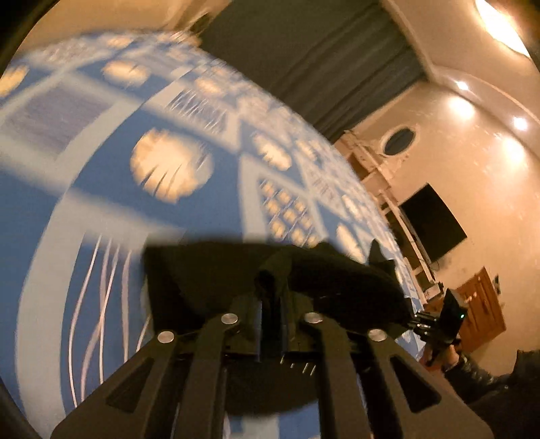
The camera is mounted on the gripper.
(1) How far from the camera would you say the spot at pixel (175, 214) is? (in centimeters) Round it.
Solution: Its depth is about 22 cm.
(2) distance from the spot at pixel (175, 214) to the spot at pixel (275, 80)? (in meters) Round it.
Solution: roughly 2.92 m
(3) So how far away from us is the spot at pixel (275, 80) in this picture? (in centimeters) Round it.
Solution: Maybe 234 cm.
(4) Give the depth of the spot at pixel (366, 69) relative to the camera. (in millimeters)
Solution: Looks like 2246 mm.
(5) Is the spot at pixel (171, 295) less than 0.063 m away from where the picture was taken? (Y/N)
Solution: N
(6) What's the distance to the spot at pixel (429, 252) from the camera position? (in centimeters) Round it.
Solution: The camera is 167 cm from the spot at pixel (429, 252).
